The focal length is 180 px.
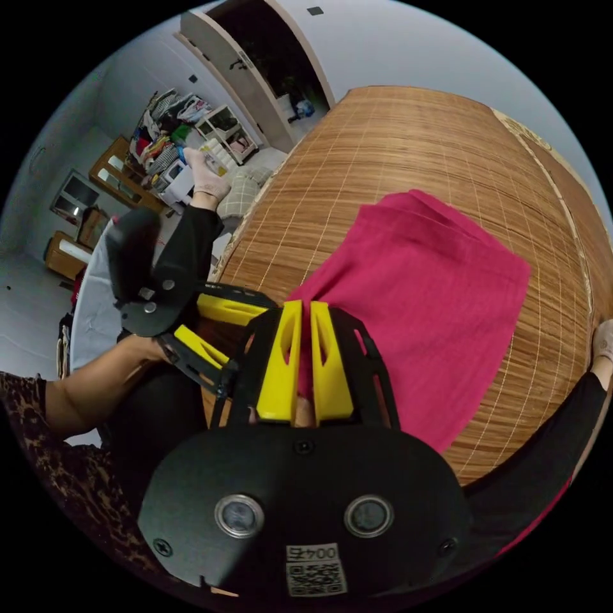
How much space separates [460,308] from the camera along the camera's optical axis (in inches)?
7.58

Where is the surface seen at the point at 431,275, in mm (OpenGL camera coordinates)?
(179, 52, -219)

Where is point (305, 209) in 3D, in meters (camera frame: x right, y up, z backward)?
(-0.004, 0.220, -0.350)

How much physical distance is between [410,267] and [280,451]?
0.867ft

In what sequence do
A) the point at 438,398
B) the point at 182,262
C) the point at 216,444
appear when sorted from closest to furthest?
the point at 216,444 < the point at 438,398 < the point at 182,262

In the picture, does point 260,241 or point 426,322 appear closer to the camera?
point 426,322

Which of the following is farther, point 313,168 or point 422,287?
point 313,168

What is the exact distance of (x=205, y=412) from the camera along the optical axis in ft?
1.05

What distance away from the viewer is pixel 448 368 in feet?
0.60

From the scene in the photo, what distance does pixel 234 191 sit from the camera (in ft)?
1.89

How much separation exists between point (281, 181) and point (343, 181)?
0.18 m

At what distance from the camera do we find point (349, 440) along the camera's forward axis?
0.05 m

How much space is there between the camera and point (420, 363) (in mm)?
199

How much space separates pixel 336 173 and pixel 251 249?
27.6cm

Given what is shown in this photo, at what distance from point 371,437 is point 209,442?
0.05 metres

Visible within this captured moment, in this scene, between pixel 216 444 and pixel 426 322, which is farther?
pixel 426 322

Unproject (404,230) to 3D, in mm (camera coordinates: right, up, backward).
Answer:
(147, 122, -231)

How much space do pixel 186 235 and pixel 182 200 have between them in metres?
2.32

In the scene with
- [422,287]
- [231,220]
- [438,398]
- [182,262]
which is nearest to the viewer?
[438,398]

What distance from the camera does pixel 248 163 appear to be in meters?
1.94

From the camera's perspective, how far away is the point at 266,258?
34.9 centimetres

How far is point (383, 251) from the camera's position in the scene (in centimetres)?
24.2
